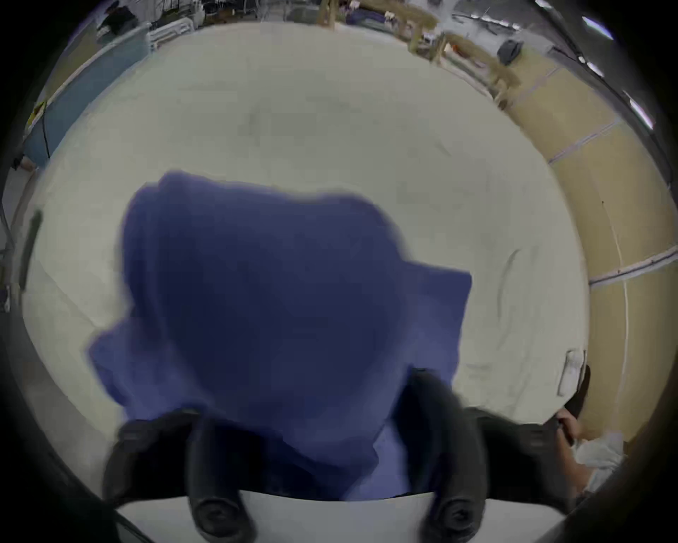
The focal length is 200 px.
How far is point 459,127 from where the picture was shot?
0.25 meters

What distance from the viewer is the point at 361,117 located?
197 millimetres

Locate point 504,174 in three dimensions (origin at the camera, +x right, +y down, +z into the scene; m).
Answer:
(0.322, -0.192, 0.272)

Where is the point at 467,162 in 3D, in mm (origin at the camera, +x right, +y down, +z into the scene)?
(193, -166, 232)

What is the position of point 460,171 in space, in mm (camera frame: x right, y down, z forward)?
(166, -138, 221)

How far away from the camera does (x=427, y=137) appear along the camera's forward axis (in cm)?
21.4

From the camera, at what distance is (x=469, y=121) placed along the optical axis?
27.7cm

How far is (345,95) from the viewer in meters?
0.19

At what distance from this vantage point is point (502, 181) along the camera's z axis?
0.853 ft

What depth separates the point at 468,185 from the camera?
0.22 meters

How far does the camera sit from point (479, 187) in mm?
227

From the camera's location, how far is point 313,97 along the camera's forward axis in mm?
184
